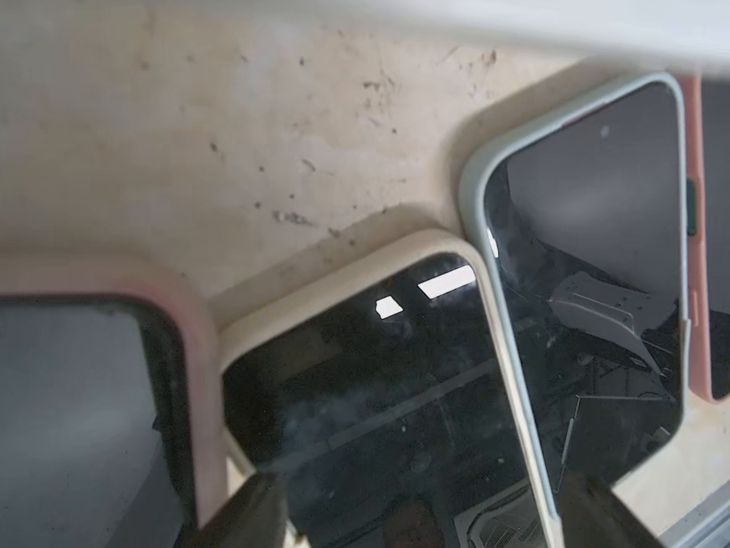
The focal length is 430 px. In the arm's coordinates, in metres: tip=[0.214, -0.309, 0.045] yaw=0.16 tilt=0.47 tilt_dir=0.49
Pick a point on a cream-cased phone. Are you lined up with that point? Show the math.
Cream-cased phone: pixel (368, 389)
Going straight down, the gripper lands at: (372, 418)
Error right in the picture ≈ -0.001 m
Error up in the picture ≈ 0.009 m
Picture right, in the arm's axes = (cos(yaw), sin(yaw)) = (cos(0.16), sin(0.16)) = (0.987, 0.159)
Picture up, in the arm's axes = (-sin(yaw), cos(yaw)) = (-0.159, 0.987)
Move = error right × picture right + error up × picture up = -0.001 × (0.987, 0.159) + 0.009 × (-0.159, 0.987) = (-0.002, 0.009) m
Target = tip + move = (0.214, -0.309) + (-0.002, 0.009) = (0.212, -0.300) m
Length of the move = √((-0.002)² + 0.009²) = 0.009 m
Lined up (within 0.02 m)? 0.009 < 0.02, so yes
